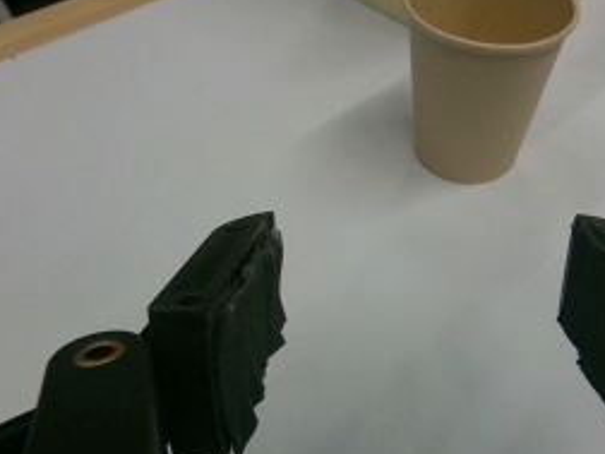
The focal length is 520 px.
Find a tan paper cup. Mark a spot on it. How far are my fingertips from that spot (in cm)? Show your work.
Where the fingertips would meet: pixel (419, 270), depth ≈ 11.4 cm
Tan paper cup: pixel (493, 13), depth ≈ 25.3 cm
Forward = object depth − fingertip depth = 25.3 − 11.4 = 13.9 cm
Right of the fingertips ≈ 4.8 cm
Down from the fingertips ≈ -11.6 cm
Straight-line distance = √(forward² + right² + down²) = √(13.9² + 4.8² + (-11.6)²) = 18.7 cm
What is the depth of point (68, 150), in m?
0.280
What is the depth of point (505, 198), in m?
0.255
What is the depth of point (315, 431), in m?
0.183
